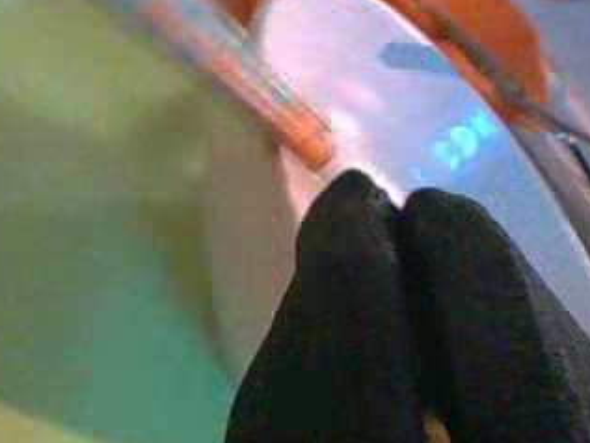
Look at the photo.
distance point (523,365) to point (53,241) (inches)	5.4
distance from camera to point (53,241) (inches)	7.0
closer to camera (point (559,389) vs point (410,66))	point (559,389)
point (25,79) range from camera (inches)	7.6
